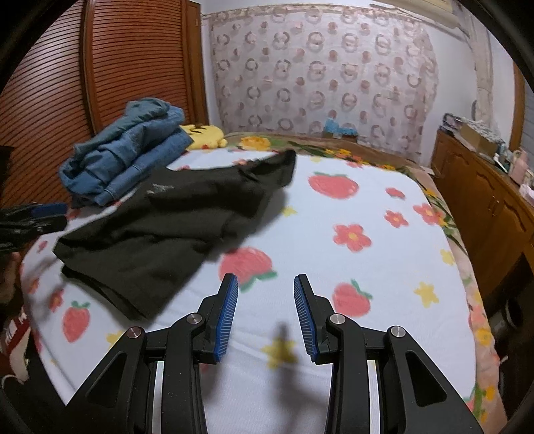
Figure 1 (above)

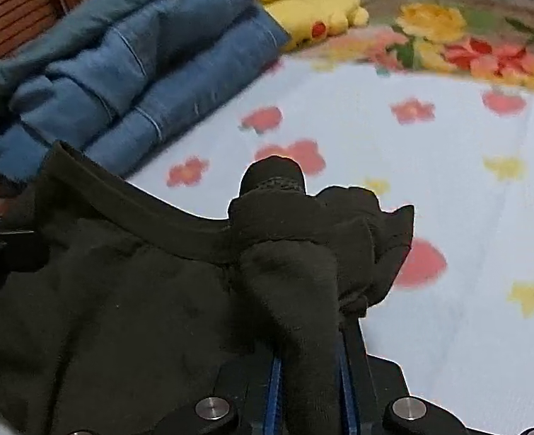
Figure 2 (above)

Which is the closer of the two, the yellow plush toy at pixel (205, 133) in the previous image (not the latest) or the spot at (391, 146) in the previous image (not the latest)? the yellow plush toy at pixel (205, 133) in the previous image (not the latest)
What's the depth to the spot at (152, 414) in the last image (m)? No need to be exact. 0.15 meters
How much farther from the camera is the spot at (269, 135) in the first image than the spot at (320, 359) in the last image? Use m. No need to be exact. 1.24 meters
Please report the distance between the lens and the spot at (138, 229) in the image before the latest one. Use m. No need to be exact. 0.19 meters
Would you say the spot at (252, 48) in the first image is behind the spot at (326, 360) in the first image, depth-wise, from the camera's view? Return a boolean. true
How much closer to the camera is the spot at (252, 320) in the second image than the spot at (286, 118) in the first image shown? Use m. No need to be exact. 1.69 meters
